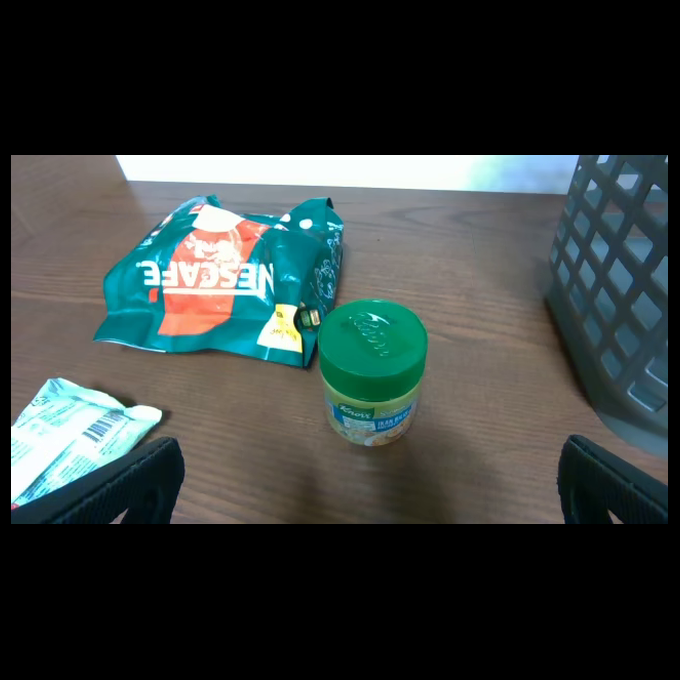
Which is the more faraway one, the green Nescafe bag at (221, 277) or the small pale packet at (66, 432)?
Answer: The green Nescafe bag
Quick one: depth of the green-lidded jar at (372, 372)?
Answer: 18.1 cm
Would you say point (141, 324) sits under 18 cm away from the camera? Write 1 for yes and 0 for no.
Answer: 0
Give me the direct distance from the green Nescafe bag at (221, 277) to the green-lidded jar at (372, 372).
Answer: 17.9 cm
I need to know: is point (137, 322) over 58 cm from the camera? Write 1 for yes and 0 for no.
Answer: 0
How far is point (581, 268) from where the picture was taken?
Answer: 27.4 cm
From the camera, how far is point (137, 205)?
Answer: 54.9 cm
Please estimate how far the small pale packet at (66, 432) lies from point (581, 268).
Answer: 40.0 cm
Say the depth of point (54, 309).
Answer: 36.1 cm
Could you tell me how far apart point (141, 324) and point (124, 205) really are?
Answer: 37.8 cm
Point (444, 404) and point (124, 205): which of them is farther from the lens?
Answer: Point (124, 205)
